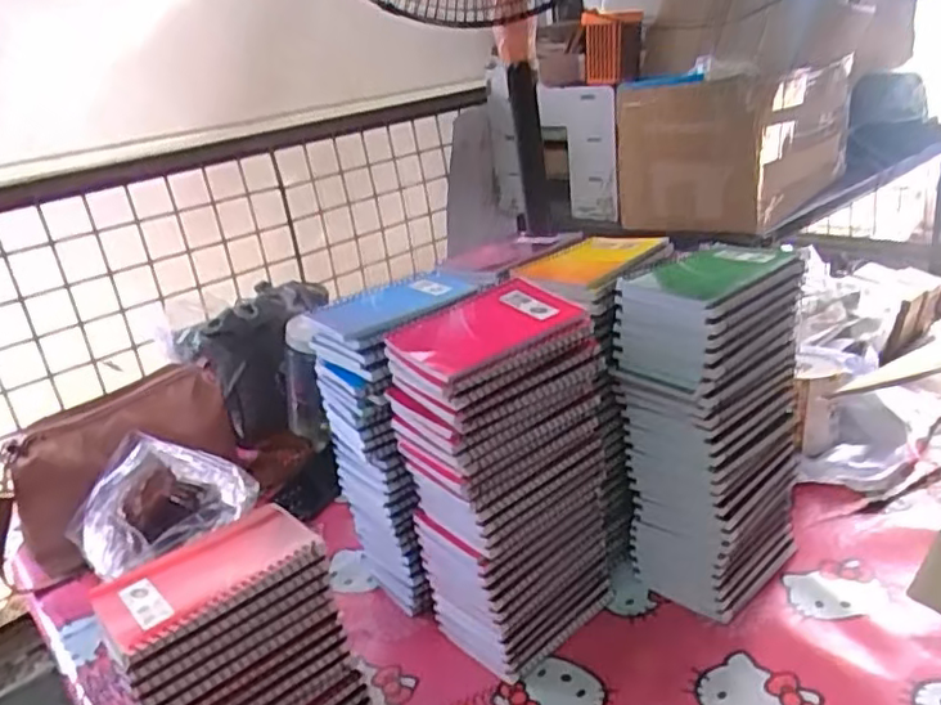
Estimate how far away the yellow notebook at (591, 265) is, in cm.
66.7
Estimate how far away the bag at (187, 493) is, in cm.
73.4
